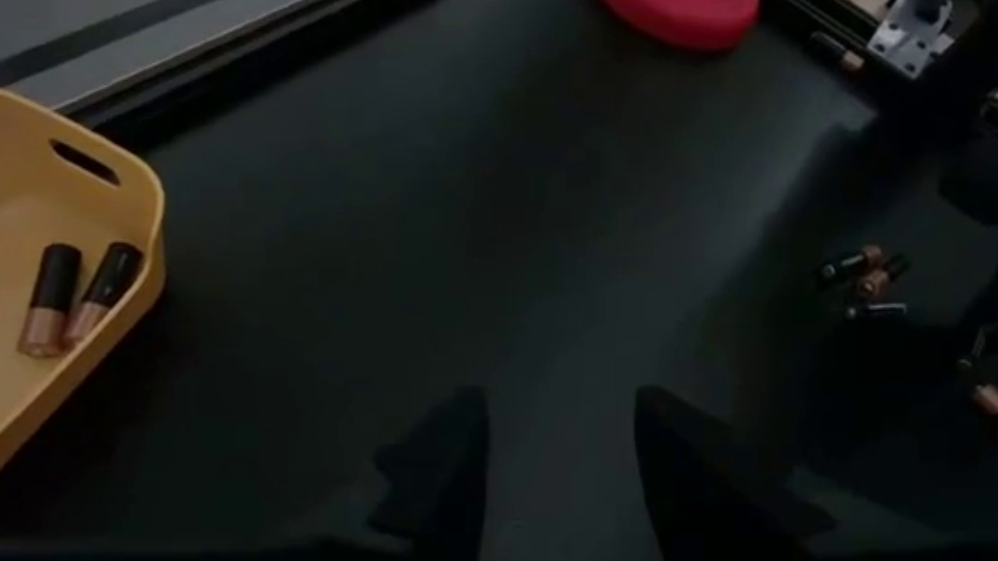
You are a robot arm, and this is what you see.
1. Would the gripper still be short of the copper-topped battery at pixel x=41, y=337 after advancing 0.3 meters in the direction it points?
no
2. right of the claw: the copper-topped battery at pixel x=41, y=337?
no
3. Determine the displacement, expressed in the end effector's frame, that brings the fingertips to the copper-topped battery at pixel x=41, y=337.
left 0.194 meters / down 0.036 meters / forward 0.122 meters
